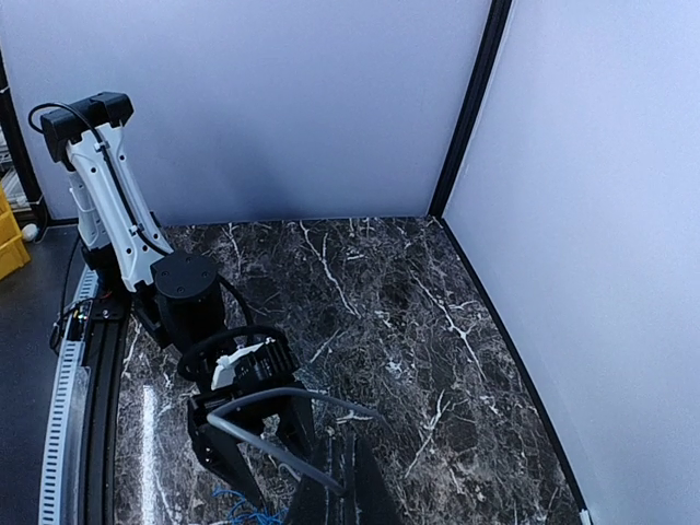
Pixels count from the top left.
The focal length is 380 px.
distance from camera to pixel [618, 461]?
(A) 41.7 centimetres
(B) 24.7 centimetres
A

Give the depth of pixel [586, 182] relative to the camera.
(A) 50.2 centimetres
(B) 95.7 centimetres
A

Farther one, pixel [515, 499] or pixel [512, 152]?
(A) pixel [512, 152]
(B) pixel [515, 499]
A

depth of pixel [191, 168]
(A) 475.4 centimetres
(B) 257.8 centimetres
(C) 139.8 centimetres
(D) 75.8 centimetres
D

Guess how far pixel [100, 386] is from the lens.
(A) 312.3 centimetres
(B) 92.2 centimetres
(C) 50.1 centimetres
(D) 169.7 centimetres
C

